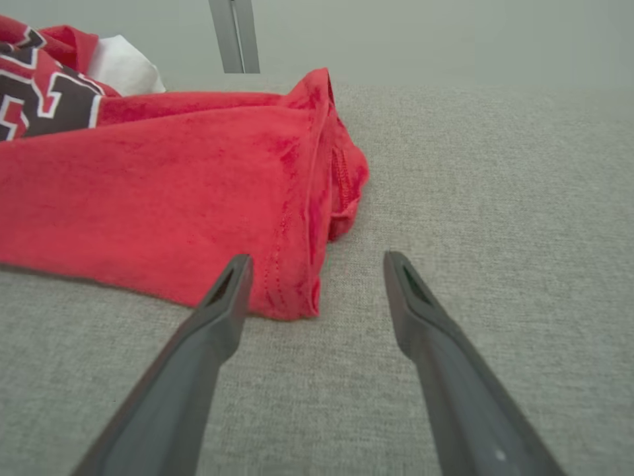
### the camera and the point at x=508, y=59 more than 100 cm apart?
no

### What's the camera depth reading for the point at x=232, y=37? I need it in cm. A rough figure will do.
about 60 cm

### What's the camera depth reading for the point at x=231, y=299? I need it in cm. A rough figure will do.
about 9 cm

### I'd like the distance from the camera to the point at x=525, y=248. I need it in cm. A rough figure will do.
about 16 cm

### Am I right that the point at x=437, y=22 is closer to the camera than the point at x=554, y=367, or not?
no

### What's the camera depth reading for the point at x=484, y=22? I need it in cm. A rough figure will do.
about 55 cm

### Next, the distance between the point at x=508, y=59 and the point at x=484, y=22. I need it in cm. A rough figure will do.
about 8 cm

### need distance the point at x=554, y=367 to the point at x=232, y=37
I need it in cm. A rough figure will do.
about 69 cm

